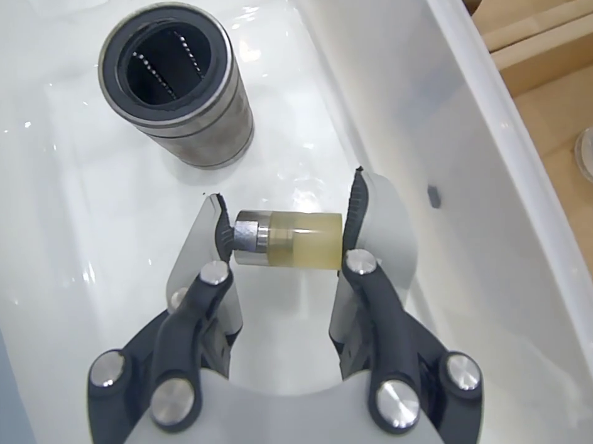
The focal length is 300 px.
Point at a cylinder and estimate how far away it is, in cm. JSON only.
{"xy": [171, 78], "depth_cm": 14.3}
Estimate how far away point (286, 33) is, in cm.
18.6
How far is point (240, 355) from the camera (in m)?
0.16
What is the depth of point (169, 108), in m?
0.11
